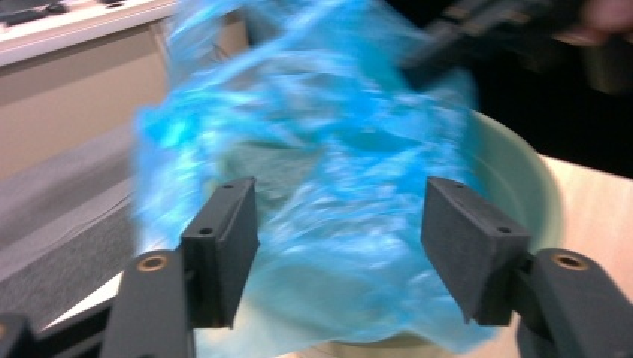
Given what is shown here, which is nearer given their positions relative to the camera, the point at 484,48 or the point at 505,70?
the point at 484,48

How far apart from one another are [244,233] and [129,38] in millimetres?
1540

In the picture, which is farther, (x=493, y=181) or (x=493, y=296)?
(x=493, y=181)

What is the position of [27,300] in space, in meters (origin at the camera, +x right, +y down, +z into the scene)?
(-1.014, 0.426, 1.130)

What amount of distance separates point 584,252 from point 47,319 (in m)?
1.445

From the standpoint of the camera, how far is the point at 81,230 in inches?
54.13

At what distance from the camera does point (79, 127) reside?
1.291 m

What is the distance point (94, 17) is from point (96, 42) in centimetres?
11.0

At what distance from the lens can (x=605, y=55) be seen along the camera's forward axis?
0.212 m

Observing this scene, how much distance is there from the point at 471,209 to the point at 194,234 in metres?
0.067

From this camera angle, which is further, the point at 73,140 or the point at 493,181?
the point at 73,140

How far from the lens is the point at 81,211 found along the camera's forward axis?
4.825 ft

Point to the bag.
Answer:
(321, 140)

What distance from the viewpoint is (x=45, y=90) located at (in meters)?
1.161

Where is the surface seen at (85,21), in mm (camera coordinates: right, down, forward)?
(-874, -599, 1218)

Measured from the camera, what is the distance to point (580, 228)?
40.3 centimetres

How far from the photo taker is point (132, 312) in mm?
53

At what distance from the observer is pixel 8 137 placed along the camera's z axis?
44.55 inches
